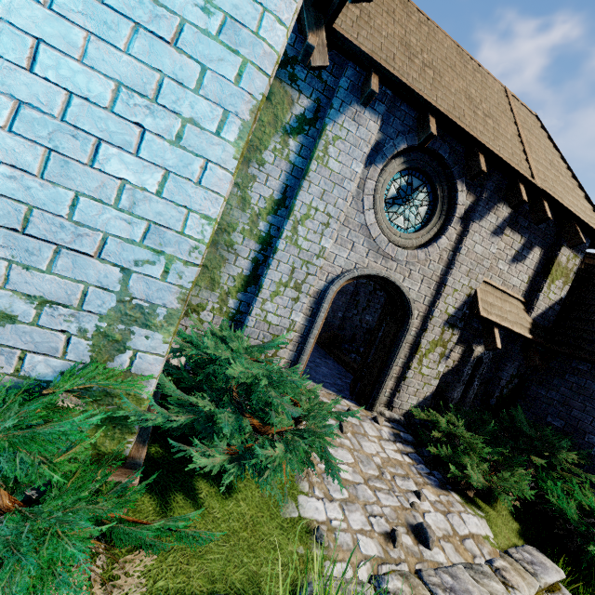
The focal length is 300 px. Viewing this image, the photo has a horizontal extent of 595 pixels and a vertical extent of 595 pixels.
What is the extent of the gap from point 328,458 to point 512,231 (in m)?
7.21

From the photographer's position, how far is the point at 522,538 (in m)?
4.90

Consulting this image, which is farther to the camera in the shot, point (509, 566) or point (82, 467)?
point (509, 566)

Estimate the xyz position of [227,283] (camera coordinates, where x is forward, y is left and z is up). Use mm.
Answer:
(5332, 1258, 258)

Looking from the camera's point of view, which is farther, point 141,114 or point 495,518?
point 495,518

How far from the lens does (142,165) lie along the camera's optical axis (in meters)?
2.06

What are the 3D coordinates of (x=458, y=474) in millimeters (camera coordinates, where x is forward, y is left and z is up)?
(5020, -2722, -2988)

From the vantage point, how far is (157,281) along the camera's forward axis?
2223 mm

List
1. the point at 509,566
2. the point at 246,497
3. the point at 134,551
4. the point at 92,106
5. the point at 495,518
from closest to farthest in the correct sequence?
the point at 92,106 < the point at 134,551 < the point at 246,497 < the point at 509,566 < the point at 495,518

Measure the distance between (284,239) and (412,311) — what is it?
3.21 m

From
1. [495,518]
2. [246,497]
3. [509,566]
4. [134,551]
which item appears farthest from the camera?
[495,518]

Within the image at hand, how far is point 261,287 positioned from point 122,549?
3.81 m

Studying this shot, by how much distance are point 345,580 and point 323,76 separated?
701 centimetres

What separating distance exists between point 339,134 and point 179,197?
4090 mm

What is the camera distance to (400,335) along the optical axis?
6551 millimetres

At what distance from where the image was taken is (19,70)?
179 centimetres

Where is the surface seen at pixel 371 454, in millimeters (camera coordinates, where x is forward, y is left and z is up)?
(5043, -1253, -2655)

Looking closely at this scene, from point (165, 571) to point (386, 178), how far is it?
21.0ft

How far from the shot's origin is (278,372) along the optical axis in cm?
335

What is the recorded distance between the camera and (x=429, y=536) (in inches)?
144

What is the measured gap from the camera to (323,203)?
5.39m

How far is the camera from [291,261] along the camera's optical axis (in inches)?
213

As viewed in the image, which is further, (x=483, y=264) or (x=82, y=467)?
(x=483, y=264)
